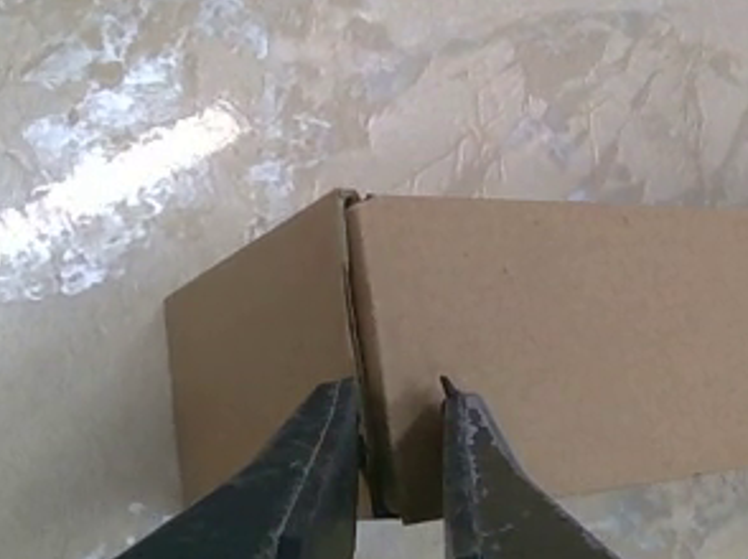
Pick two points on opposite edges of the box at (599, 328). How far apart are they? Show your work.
Actual span: about 5.0 cm
Edges: (593, 489), (605, 208)
Span in pixels = sqrt((605 - 593)^2 + (489 - 208)^2) = 281 px
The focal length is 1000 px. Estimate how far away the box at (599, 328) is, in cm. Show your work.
Depth = focal length * actual span / span in pixels = 1000 * 5.0 / 281 = 17.8 cm
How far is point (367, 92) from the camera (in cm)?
26.9
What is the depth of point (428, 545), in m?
0.249
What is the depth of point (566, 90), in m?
0.308
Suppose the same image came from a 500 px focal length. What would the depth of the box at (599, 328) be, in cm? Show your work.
Depth = focal length * actual span / span in pixels = 500 * 5.0 / 281 = 8.9 cm
